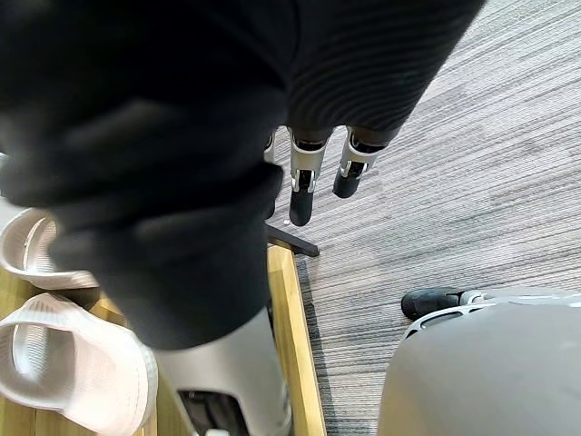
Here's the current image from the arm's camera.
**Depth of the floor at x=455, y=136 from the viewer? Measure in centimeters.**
53.6 cm.

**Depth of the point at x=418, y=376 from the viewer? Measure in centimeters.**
8.0 cm.

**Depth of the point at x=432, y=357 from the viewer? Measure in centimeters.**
8.5 cm.

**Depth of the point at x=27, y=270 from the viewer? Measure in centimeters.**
26.7 cm.

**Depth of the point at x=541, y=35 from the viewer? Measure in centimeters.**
49.5 cm.

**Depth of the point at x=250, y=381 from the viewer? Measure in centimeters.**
6.4 cm.

